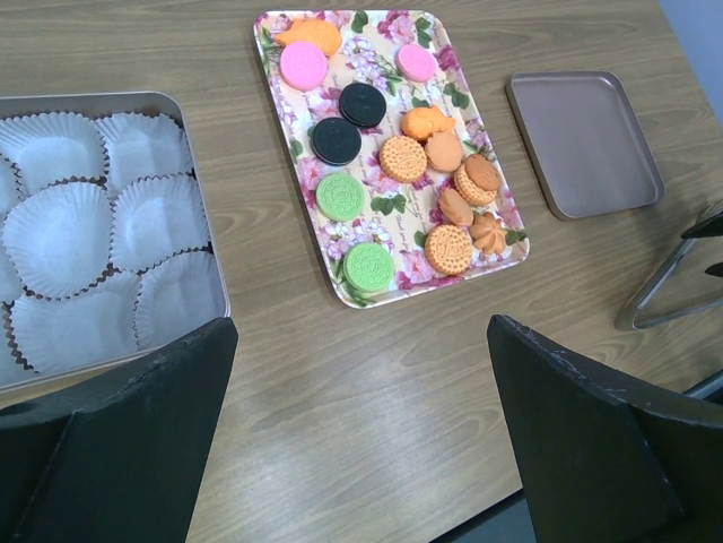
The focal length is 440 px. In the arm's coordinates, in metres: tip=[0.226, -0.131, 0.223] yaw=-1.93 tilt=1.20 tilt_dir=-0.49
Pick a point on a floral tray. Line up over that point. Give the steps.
Floral tray: at (398, 217)
Spot straight below the gripper: (276, 374)
Gap right in the picture ≈ 0.104 m
Gap up in the picture ≈ 0.146 m
Picture right, in the arm's axes = (cos(yaw), sin(yaw)) = (cos(-1.93), sin(-1.93)) = (-0.352, -0.936)
Picture up, in the arm's axes = (-sin(yaw), cos(yaw)) = (0.936, -0.352)
Move = gap right × picture right + gap up × picture up = 0.104 × (-0.352, -0.936) + 0.146 × (0.936, -0.352) = (0.100, -0.149) m
Target = tip + move = (0.226, -0.131) + (0.100, -0.149) = (0.326, -0.280) m
Length of the move = √(0.100² + (-0.149)²) = 0.179 m
Lined up before moving (within 0.02 m)? 0.179 ≥ 0.02, so no
